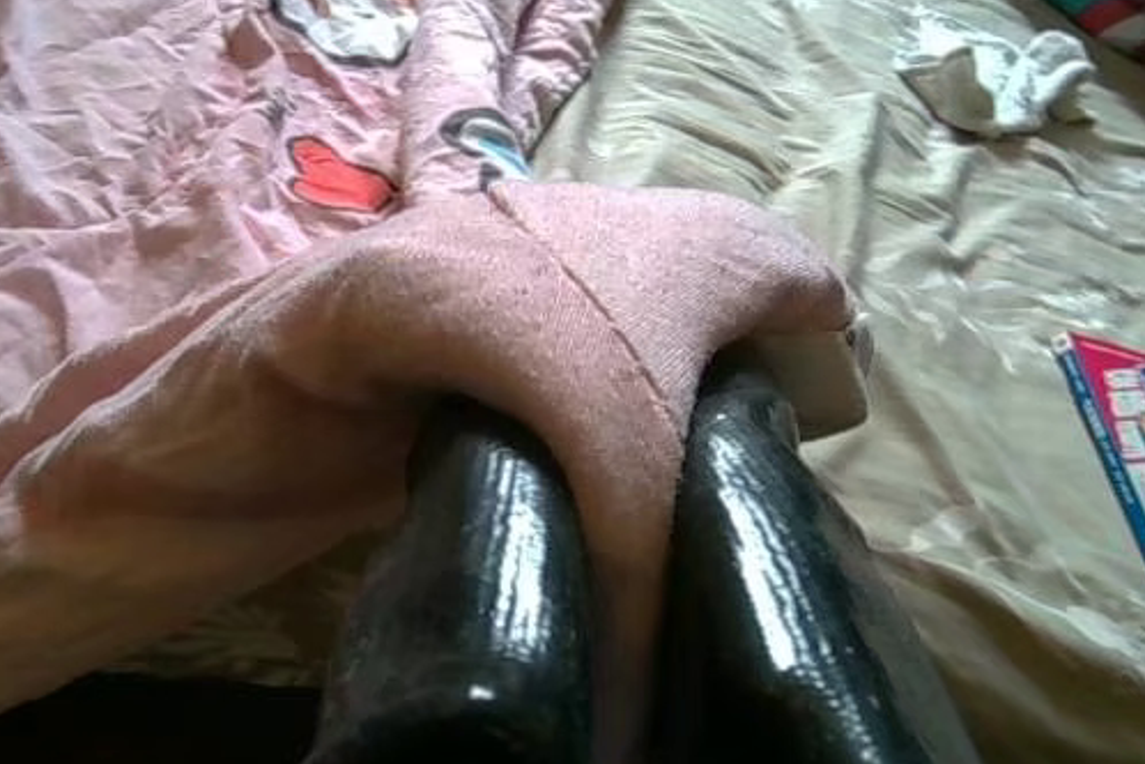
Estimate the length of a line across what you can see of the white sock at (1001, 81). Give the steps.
True size ≈ 16.1 cm
Edges: (894, 65), (1076, 93)
Size in pixels = √((1076 − 894)² + (93 − 65)²) = 184 px
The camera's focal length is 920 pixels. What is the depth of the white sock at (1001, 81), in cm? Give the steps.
Depth = focal length × true size / size in pixels = 920 × 16.1 / 184 = 80.5 cm
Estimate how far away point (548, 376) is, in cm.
6.5
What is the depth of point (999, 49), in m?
0.798
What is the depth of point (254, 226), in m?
0.464
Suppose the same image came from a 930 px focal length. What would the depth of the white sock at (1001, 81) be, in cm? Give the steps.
Depth = focal length × true size / size in pixels = 930 × 16.1 / 184 = 81.4 cm
